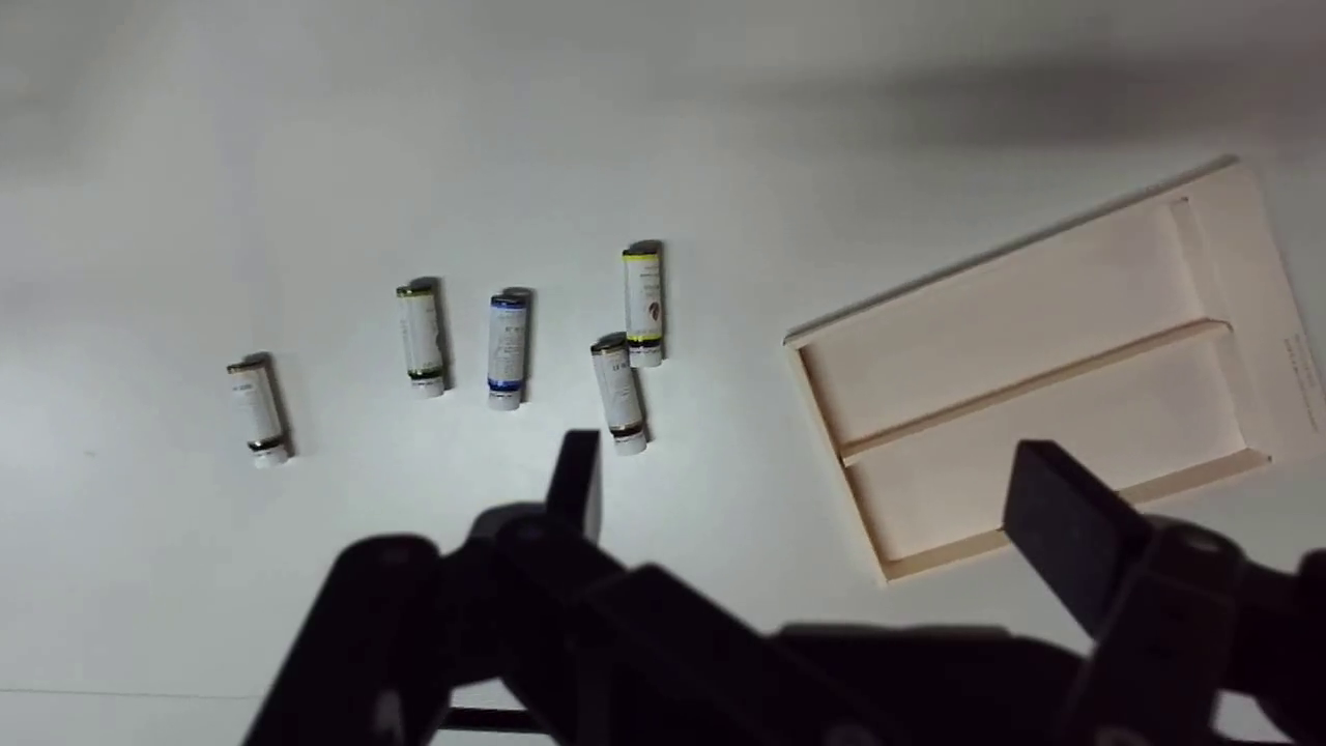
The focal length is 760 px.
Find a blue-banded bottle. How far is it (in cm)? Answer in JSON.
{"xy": [507, 347], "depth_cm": 51.1}
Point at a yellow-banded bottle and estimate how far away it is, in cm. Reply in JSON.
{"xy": [642, 302], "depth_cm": 49.8}
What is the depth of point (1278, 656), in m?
0.113
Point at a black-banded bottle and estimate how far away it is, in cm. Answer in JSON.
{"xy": [618, 392], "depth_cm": 51.3}
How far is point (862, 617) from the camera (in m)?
0.541
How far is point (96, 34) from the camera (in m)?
0.527
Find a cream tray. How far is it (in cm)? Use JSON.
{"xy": [1036, 388], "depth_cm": 49.5}
